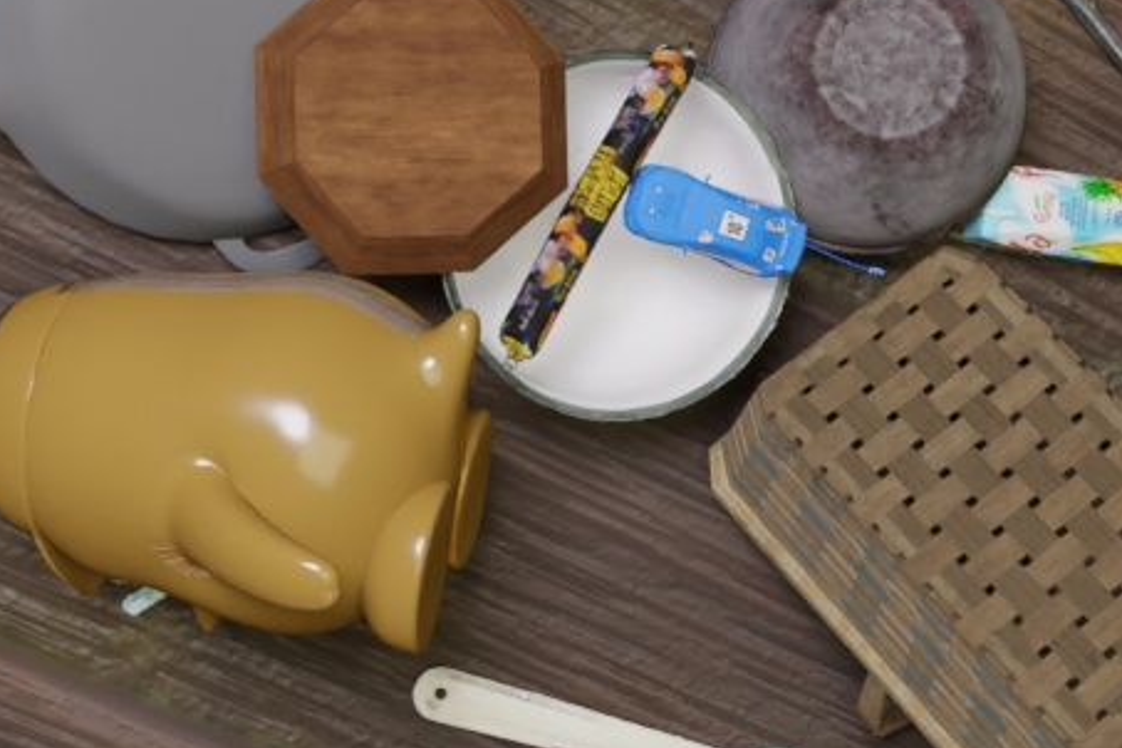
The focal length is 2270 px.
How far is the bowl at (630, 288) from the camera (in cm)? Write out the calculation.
Edge pixels: (722, 91), (541, 406)
Physical size: about 15.4 cm
Size in pixels = sqrt((722 - 541)^2 + (406 - 91)^2) = 363 px
Distance from the camera = focal length * physical size / size in pixels = 2270 * 15.4 / 363 = 96.3 cm
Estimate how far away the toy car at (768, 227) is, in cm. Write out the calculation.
Edge pixels: (626, 189), (882, 274)
Physical size: about 10.8 cm
Size in pixels = sqrt((882 - 626)^2 + (274 - 189)^2) = 270 px
Distance from the camera = focal length * physical size / size in pixels = 2270 * 10.8 / 270 = 90.8 cm
